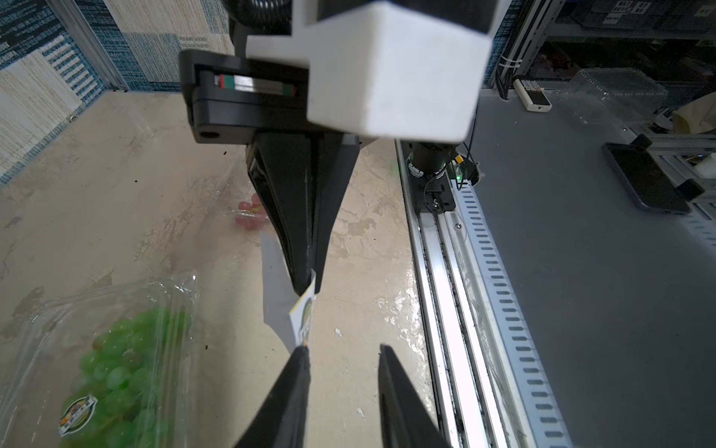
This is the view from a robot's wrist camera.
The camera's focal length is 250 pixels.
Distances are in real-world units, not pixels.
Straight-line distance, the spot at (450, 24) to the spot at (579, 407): 0.40 meters.
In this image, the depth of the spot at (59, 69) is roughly 0.55 meters.
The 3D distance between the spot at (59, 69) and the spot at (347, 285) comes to 0.78 meters.
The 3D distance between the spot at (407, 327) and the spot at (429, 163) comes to 0.26 meters.
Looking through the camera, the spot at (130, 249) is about 0.37 meters away.
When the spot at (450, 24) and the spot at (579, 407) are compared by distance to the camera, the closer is the spot at (450, 24).
